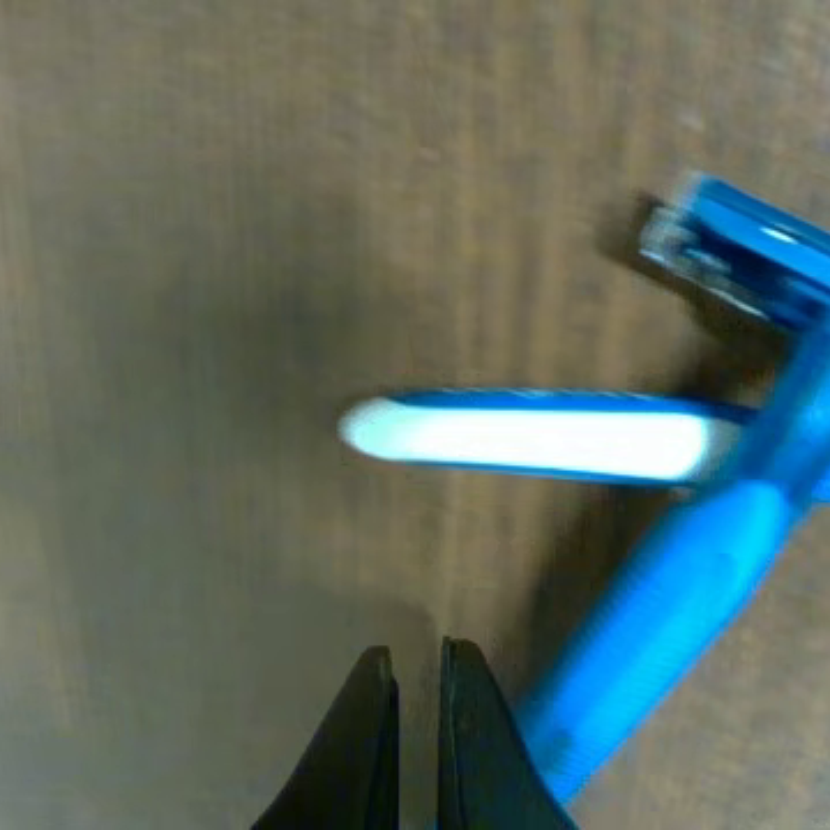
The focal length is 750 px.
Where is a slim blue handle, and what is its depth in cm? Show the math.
Position in the image: (690, 575)
Edge pixels: (609, 592), (692, 665)
Span in pixels = √((692 - 609)² + (665 - 592)²) = 111 px
Real span ≈ 1.2 cm
Distance = focal length × real span / span in pixels = 750 × 1.2 / 111 = 8.1 cm
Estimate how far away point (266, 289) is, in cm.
11.1
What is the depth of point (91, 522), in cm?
14.1
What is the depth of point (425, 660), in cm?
11.8
